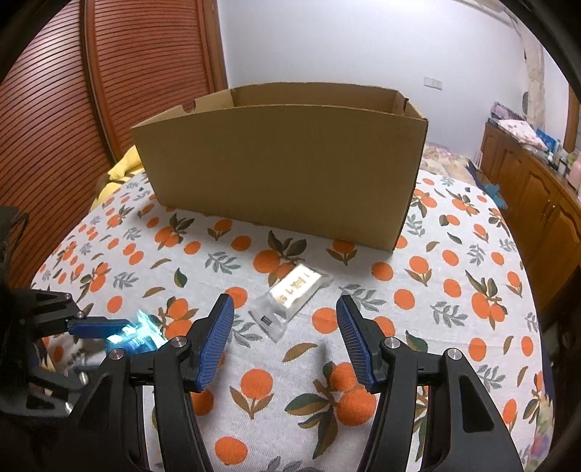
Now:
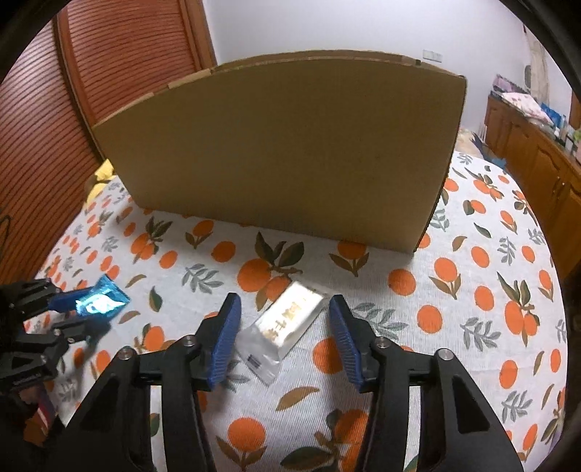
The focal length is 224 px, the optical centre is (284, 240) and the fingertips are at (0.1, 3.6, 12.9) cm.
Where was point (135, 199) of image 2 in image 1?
[159, 198]
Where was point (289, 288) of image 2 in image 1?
[295, 269]
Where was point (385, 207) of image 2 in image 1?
[369, 213]
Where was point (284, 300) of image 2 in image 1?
[291, 277]
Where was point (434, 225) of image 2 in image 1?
[412, 232]
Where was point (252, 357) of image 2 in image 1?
[264, 317]
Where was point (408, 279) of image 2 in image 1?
[387, 270]
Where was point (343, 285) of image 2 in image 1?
[336, 270]
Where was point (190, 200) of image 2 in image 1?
[208, 202]
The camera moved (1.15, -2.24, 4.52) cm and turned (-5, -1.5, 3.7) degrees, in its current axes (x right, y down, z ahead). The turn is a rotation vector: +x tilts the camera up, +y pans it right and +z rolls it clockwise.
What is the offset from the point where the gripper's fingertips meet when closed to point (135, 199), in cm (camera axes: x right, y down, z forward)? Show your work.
In image 1: (159, 198)
Lens distortion: too large to triangulate
Depth ≈ 23.0 cm
Right of the camera ≈ -18.4 cm
Down from the camera ≈ -5.1 cm
Offset = (right, down, depth) - fingertips = (-18.4, -5.1, 23.0) - (0.1, 3.6, 12.9) = (-18.5, -8.7, 10.1) cm
Is that point where the fingertips would close? no
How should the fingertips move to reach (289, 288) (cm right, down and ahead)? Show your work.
In image 1: (295, 269)
Lens distortion: small
Without the rotation = (295, 269) rotated by (5, 1.5, -3.7) degrees = (302, 248)
Shift in y = 248 - 288 = -40 px
Pixels from centre = 248 - 240 = 8 px
Depth = (focal length * move down - pixels from centre * move ahead) / shift = (224 * (-2.24) - 8 * 4.52) / (-40) = (-501.76 - 36.16) / (-40) = -537.92 / (-40) = 13.4 cm
Right of the camera = (x - centre x) * depth / focal length = (289 - 284) * 13.4 / 224 = 0.3 cm
Down from the camera = (y - centre y) * depth / focal length = (288 - 240) * 13.4 / 224 = 2.9 cm
Offset = (right, down, depth) - fingertips = (0.3, 2.9, 13.4) - (0.1, 3.6, 12.9) = (0.2, -0.7, 0.5) cm
Is that point where the fingertips would close? maybe
